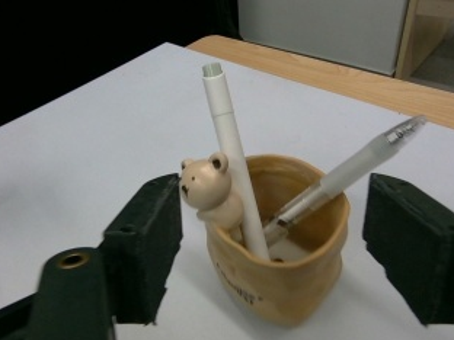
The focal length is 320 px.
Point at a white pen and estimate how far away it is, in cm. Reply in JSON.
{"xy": [387, 141], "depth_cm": 13.3}
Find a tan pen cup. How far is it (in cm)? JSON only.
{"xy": [281, 286], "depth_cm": 15.1}
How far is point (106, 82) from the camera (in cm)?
47.1
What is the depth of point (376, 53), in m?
1.35
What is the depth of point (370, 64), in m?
1.39
